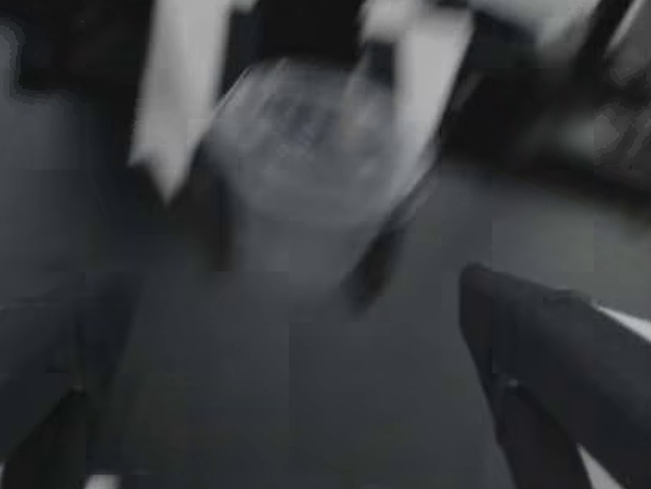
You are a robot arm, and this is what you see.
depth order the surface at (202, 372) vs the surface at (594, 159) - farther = surface at (594, 159)
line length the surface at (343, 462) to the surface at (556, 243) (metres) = 0.240
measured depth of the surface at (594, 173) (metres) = 0.657
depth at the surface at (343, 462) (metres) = 0.394
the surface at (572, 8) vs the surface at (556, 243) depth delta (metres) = 0.224
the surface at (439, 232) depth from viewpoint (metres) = 0.546
